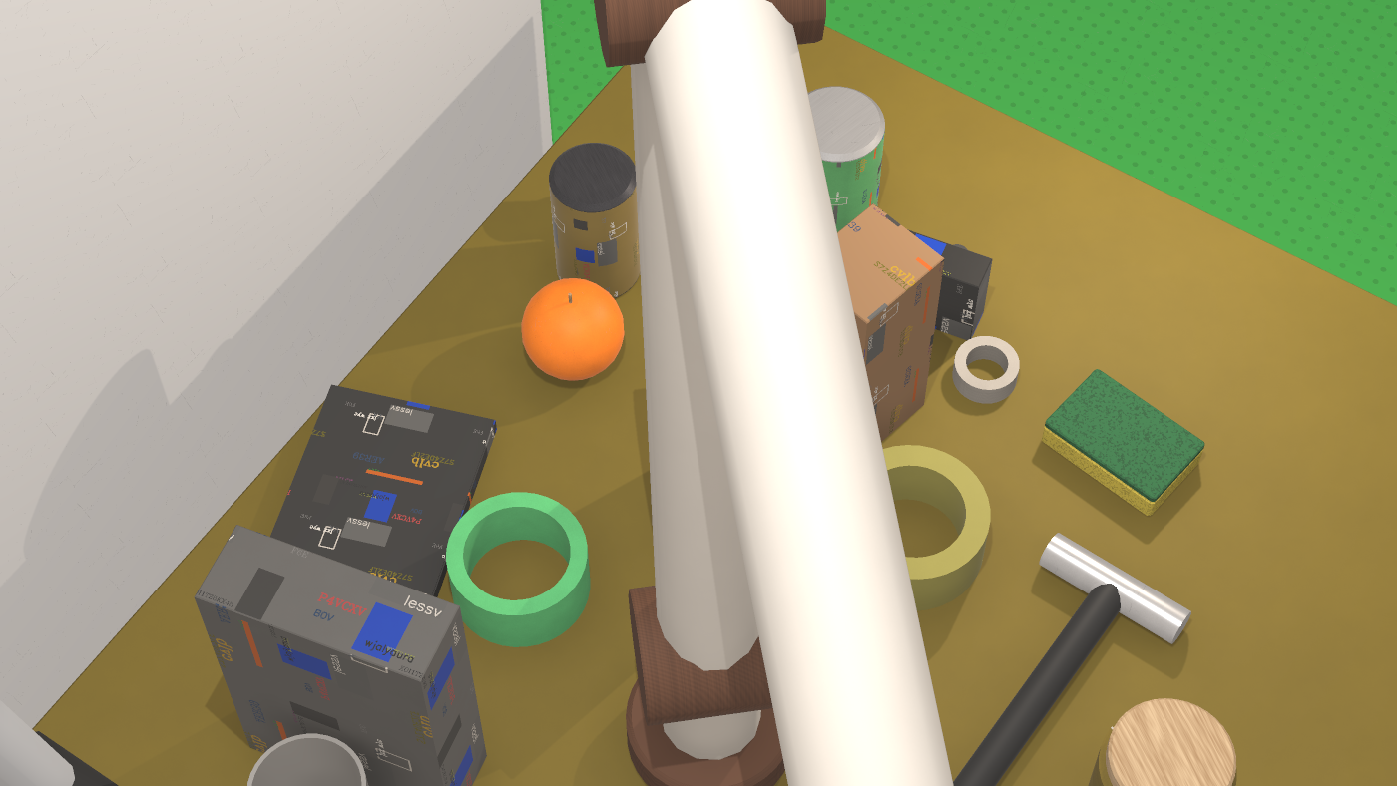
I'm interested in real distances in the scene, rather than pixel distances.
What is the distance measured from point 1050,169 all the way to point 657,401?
2.401ft

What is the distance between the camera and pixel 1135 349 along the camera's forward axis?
1858 mm

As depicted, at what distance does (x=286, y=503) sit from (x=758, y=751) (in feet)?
1.317

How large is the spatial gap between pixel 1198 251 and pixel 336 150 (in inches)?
28.96

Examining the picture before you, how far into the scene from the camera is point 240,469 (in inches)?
87.20

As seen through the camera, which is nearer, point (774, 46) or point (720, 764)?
point (774, 46)

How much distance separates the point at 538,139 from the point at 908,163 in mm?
580

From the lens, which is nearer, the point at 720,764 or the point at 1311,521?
the point at 720,764

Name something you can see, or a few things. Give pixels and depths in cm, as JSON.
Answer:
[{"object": "box", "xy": [343, 661], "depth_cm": 148.1}]

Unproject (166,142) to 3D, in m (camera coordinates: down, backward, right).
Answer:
(-0.192, -1.848, -0.408)

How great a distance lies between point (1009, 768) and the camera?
1668 millimetres

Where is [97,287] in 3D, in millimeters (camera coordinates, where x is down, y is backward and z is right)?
(-81, -1863, -464)

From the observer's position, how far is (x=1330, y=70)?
2.853m

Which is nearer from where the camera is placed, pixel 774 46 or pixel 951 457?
pixel 774 46

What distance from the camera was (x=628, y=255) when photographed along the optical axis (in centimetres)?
184.8

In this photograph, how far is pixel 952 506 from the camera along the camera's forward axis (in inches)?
69.26

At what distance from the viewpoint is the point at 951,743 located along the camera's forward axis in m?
1.678

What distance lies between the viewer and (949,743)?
5.505 ft
